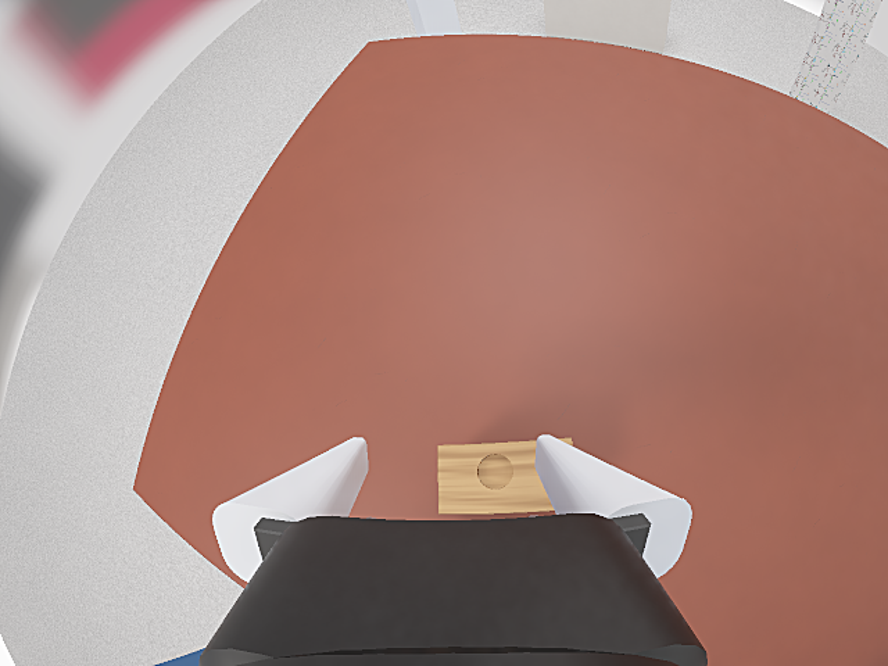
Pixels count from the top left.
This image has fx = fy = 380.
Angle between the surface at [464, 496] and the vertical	90°
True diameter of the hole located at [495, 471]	0.02 m
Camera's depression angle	66°
